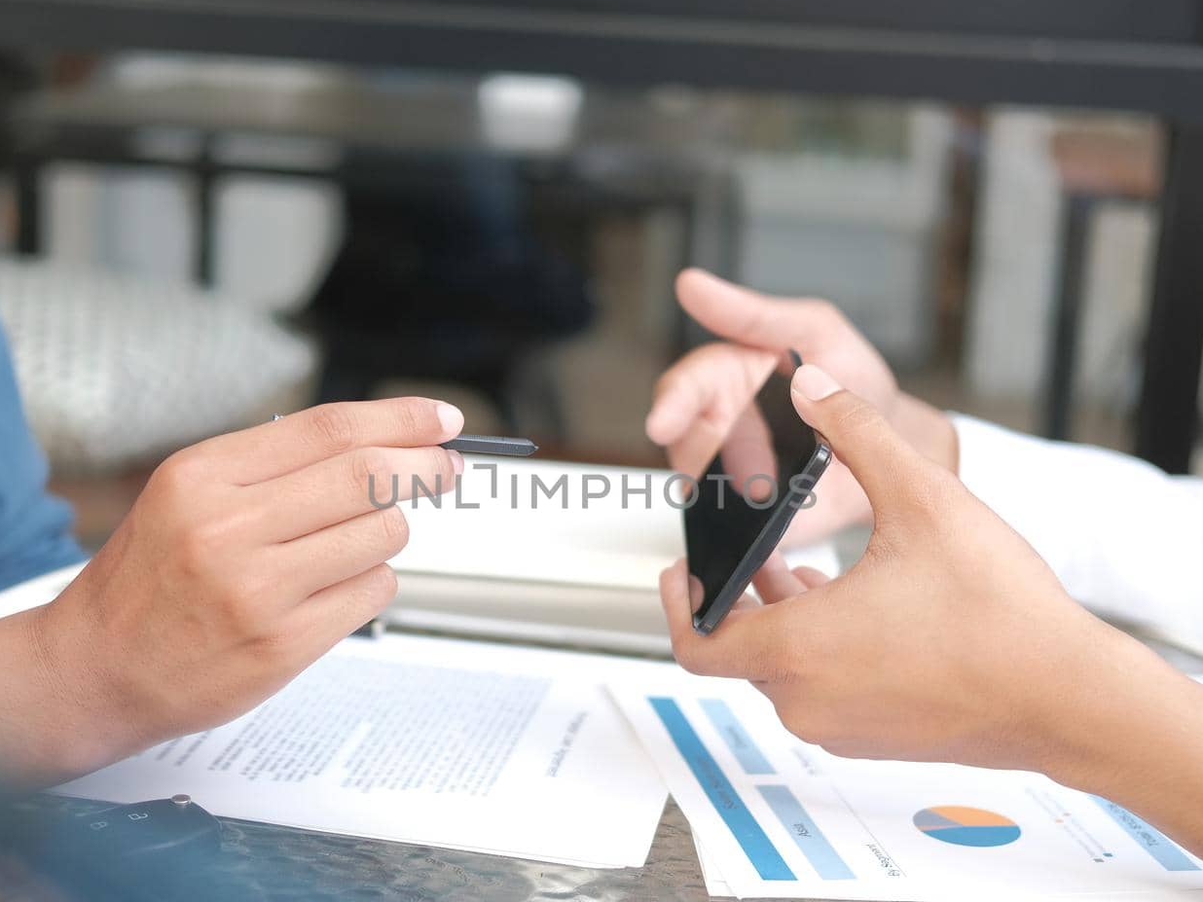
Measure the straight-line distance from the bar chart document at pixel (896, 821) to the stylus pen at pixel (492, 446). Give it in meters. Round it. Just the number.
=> 0.2
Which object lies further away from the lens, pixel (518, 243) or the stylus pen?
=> pixel (518, 243)
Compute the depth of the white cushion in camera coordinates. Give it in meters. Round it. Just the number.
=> 1.7
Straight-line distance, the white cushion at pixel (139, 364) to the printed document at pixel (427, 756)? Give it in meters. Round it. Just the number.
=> 0.9
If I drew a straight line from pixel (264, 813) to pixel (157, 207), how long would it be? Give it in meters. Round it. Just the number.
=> 1.4
